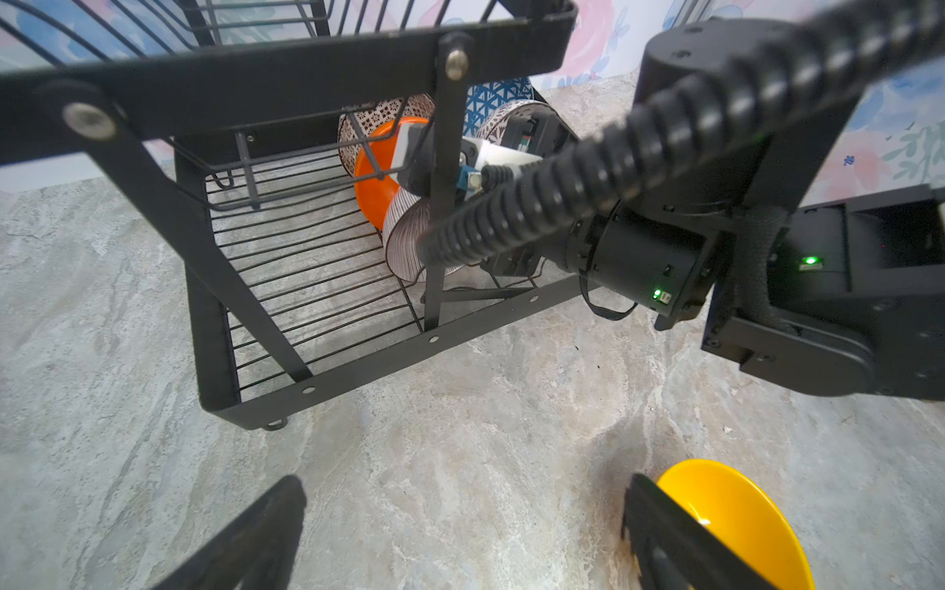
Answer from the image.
**Measuring x from the photo's centre, increasing to the left, is the yellow bowl seen at (716, 494)'s horizontal error positive or negative?**
Negative.

**Would shoving the dish rack seen at (306, 320) leftward bring it closer to the middle of the picture?**
No.

**Which direction, left or right, would you tug the yellow bowl seen at (716, 494) to get it farther from the middle of the image?**
Right.

